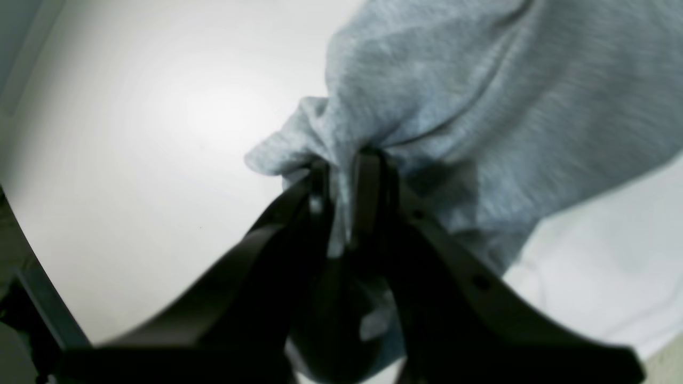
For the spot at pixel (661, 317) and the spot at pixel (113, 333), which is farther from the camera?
the spot at pixel (113, 333)
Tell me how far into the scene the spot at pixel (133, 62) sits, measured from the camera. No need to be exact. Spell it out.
three hundred fifty-six millimetres
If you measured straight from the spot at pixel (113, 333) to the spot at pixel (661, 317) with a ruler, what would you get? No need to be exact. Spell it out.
six hundred fifty-three millimetres
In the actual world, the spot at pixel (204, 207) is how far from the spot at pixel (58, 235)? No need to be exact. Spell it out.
three hundred seven millimetres
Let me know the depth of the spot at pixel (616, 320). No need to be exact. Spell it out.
two hundred twenty-nine millimetres
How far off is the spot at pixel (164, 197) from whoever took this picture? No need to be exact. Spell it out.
three hundred seventy-one millimetres
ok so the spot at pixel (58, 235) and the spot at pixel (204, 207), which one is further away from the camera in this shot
the spot at pixel (58, 235)
